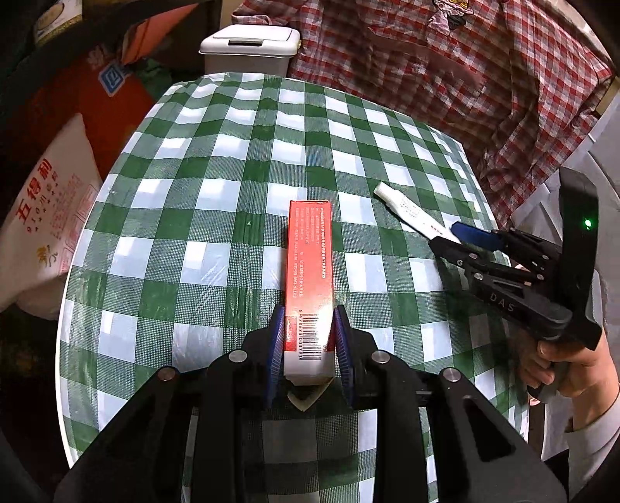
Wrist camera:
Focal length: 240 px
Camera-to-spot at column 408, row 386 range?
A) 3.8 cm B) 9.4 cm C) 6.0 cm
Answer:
C
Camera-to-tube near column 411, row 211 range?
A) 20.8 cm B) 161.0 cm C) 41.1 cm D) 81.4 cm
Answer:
A
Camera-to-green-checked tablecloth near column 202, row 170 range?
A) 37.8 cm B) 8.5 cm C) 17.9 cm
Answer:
C
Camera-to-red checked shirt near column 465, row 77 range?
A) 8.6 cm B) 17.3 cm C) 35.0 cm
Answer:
C
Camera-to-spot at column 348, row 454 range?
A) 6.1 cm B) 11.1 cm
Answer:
B
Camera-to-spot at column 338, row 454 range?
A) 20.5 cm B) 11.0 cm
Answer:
B
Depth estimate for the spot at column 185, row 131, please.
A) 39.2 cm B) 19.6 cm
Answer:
B
